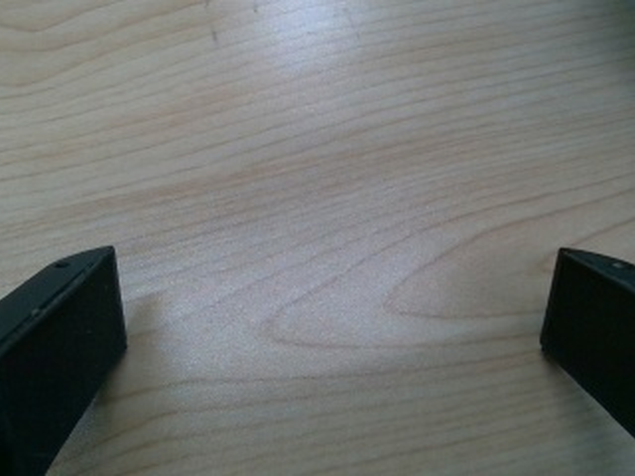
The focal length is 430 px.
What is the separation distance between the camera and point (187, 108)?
4.93 inches

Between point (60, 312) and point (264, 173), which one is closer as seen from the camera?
point (60, 312)

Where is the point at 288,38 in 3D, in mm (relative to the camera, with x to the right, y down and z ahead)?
(-10, -65, 140)

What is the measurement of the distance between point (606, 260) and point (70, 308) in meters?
0.092

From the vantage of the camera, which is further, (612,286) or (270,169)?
(270,169)

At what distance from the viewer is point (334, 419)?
0.091 m

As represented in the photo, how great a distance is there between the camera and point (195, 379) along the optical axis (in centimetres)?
9.2

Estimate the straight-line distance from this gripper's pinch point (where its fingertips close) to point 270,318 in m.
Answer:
0.023

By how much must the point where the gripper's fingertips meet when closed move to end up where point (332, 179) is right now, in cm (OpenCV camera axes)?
(0.1, -2.3, 0.3)

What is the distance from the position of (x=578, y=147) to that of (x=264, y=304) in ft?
0.324

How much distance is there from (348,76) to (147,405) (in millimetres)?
107

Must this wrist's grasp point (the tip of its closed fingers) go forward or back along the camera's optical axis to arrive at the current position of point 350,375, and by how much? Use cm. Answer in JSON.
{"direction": "back", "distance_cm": 1.9}

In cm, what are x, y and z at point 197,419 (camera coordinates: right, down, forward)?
(-2.5, 3.8, 8.9)

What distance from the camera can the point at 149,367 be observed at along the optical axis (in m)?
0.093

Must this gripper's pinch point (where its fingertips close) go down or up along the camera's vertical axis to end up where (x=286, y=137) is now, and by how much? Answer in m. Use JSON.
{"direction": "up", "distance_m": 0.036}

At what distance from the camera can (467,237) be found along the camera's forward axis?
111 mm

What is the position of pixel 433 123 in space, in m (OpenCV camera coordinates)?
(0.033, -0.033, 0.127)

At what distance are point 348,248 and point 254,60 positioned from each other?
70mm

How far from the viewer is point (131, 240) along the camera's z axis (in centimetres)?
10.6

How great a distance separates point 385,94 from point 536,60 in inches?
2.03

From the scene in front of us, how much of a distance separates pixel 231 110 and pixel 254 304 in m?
0.060

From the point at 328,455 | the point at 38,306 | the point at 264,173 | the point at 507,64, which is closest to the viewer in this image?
the point at 38,306

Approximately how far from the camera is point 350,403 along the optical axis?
3.64 inches

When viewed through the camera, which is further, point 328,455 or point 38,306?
point 328,455

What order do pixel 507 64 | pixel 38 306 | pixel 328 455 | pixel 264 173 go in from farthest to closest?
pixel 507 64 → pixel 264 173 → pixel 328 455 → pixel 38 306

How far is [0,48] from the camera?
0.133 metres

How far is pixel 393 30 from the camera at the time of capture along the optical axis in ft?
0.472
